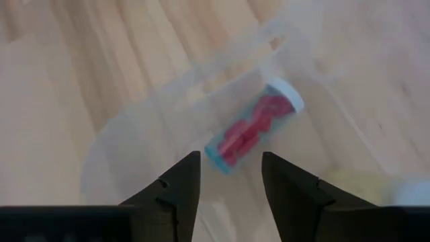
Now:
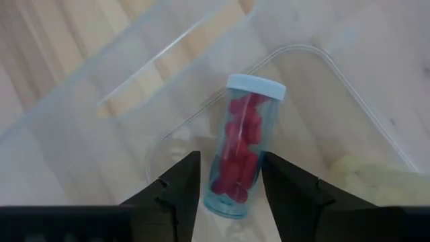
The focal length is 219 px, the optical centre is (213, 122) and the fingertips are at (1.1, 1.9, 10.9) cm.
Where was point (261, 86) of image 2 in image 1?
[289, 92]
